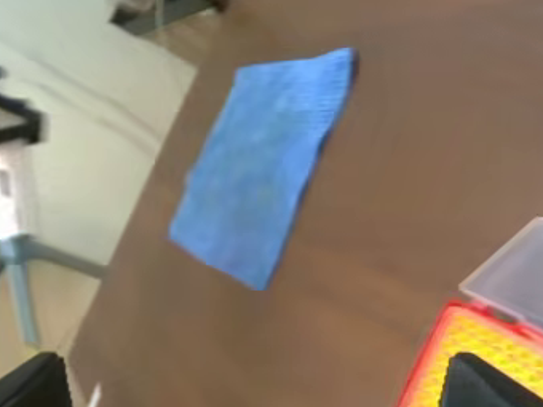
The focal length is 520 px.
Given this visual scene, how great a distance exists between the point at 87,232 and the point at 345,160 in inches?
50.26

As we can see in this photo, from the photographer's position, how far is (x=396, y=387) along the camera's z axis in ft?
1.356

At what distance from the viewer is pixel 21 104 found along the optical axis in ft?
1.355

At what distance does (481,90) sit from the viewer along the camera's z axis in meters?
0.460

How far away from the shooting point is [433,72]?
513 mm

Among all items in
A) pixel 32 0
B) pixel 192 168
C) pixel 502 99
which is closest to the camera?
pixel 502 99

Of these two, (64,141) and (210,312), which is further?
(64,141)

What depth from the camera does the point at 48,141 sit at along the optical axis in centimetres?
154.5

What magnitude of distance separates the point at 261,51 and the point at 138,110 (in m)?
0.973

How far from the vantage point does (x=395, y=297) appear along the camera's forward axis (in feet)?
1.467

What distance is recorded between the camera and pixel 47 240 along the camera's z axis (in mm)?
1571

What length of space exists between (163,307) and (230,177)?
213 millimetres

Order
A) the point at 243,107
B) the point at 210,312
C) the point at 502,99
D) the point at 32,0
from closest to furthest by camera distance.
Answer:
the point at 502,99, the point at 210,312, the point at 243,107, the point at 32,0

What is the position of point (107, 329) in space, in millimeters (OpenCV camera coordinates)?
(-280, 215, 885)

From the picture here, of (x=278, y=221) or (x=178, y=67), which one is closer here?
(x=278, y=221)

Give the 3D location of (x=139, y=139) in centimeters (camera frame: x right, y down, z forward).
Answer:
(-43.6, -21.1, 171.3)

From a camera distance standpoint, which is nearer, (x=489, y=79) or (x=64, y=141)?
(x=489, y=79)

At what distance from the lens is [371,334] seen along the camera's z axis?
1.483 feet

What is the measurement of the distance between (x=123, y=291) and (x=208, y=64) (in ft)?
1.450

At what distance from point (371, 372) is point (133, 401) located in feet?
1.382

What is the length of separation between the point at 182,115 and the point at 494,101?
2.124 ft

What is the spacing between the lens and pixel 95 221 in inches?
65.20

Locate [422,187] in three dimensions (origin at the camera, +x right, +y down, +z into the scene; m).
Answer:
(0.133, -0.014, 0.469)
